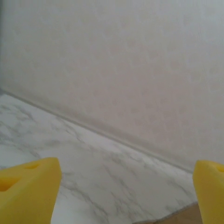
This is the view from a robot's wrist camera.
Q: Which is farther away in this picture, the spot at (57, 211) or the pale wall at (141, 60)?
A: the pale wall at (141, 60)
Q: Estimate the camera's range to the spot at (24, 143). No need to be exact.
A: about 47 cm
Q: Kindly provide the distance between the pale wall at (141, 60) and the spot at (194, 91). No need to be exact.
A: about 17 cm
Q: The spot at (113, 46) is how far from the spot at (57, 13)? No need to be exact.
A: about 16 cm
